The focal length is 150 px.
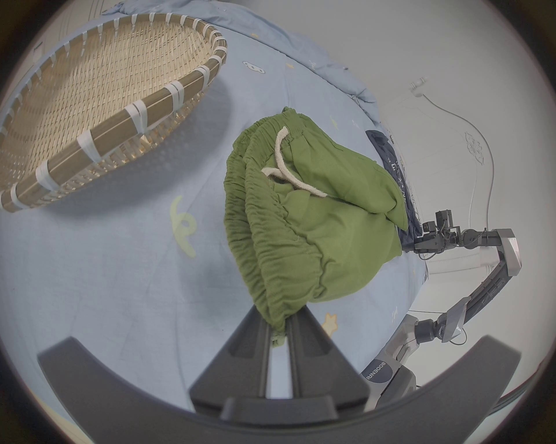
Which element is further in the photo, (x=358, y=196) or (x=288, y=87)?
(x=288, y=87)

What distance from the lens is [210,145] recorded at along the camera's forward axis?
142 millimetres

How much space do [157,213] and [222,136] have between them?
11.0 centimetres

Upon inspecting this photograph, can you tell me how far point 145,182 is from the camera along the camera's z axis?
100mm

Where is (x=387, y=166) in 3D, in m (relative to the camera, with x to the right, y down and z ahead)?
(0.446, -0.225, 0.506)

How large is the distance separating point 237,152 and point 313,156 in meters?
0.079

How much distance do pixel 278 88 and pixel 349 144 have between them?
22.3 centimetres

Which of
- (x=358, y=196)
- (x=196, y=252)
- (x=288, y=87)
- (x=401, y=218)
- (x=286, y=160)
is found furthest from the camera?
(x=288, y=87)

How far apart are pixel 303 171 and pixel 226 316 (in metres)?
0.158

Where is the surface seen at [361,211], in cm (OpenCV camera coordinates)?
(11.1, -1.4, 18.6)

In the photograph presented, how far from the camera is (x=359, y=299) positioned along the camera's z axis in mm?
222

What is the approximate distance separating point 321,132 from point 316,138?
27 millimetres

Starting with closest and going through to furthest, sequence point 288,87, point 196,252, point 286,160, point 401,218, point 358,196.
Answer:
1. point 196,252
2. point 286,160
3. point 358,196
4. point 401,218
5. point 288,87

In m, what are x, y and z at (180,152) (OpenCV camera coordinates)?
(-0.095, -0.068, 0.122)

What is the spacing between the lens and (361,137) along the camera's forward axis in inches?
17.26

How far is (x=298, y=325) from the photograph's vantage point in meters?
0.063

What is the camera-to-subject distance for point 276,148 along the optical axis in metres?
0.132

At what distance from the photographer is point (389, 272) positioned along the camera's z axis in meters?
0.316

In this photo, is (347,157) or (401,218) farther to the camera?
(401,218)

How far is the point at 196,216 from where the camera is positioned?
12.2 cm

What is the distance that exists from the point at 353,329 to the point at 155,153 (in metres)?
0.354

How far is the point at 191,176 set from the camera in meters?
0.125

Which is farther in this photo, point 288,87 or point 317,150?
point 288,87
